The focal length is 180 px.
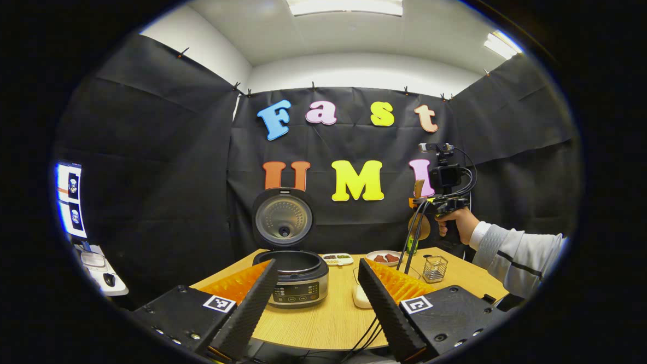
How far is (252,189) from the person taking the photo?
116.2cm

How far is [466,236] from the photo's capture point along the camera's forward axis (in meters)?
0.259

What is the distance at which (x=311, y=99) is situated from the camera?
1297 mm

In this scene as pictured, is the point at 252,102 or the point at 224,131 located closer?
the point at 224,131

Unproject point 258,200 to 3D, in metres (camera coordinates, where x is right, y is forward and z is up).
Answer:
(-0.205, 0.524, -0.066)

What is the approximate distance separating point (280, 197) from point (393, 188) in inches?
32.68

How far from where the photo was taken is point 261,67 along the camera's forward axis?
6.376 ft

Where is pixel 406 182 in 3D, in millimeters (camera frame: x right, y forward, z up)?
(566, 1104, -3)

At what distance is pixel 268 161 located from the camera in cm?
122.1

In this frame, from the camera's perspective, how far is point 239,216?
3.722ft

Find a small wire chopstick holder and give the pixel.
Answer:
(434, 268)

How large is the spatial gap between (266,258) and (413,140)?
1240 millimetres

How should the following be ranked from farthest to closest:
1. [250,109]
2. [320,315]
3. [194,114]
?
[250,109] → [194,114] → [320,315]

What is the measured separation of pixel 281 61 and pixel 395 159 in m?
2.279

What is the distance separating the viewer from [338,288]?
535 mm

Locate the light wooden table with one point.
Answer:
(326, 323)

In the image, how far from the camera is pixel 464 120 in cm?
103.2

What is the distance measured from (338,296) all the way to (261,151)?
1.159 metres

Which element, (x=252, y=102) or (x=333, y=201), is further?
(x=252, y=102)

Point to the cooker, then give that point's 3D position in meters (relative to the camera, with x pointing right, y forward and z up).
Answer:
[296, 277], at (-0.071, 0.385, -0.279)
